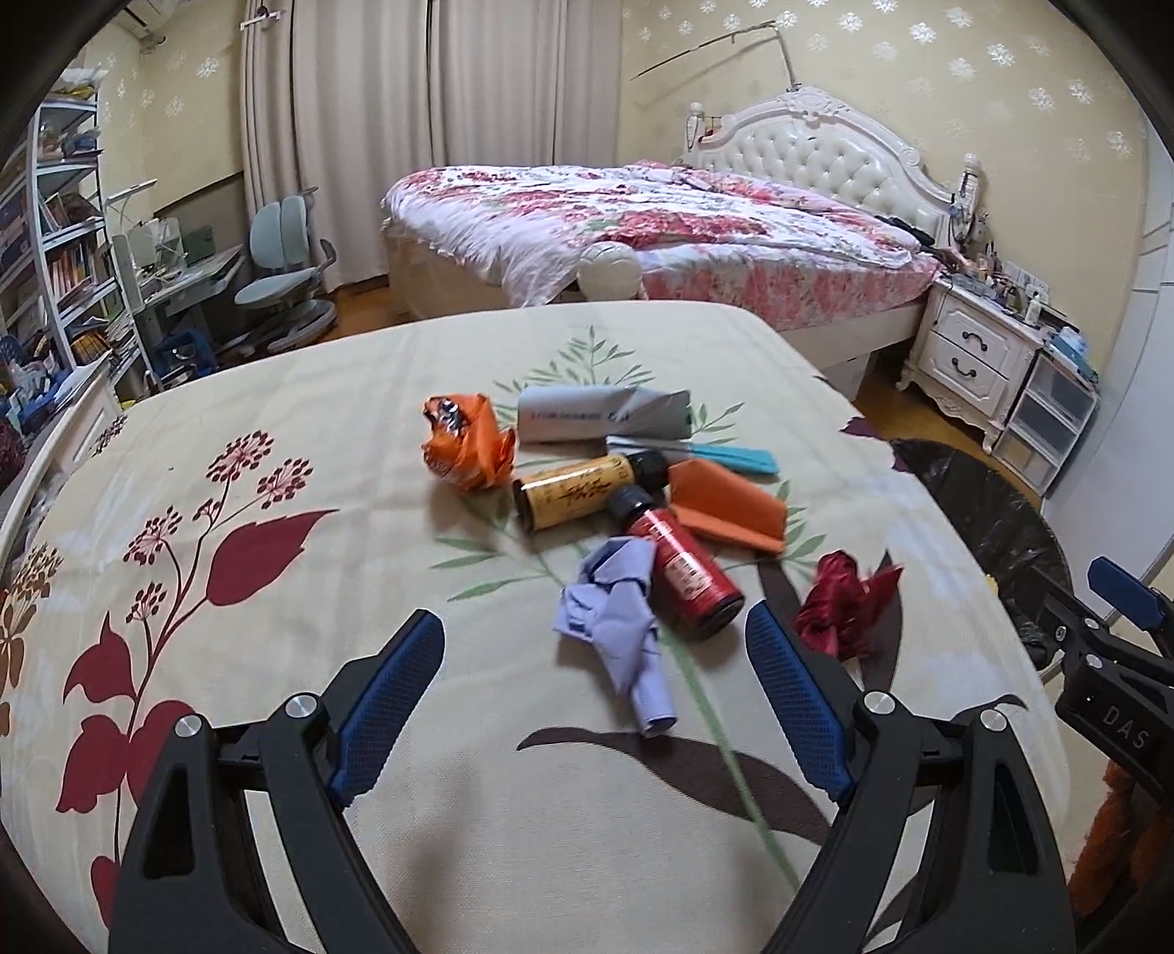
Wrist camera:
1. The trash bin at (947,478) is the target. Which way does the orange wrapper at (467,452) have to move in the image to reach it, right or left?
right
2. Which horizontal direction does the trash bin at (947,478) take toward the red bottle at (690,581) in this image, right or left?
left
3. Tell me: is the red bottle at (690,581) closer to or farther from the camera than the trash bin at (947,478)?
closer
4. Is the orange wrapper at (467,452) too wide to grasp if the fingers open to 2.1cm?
yes
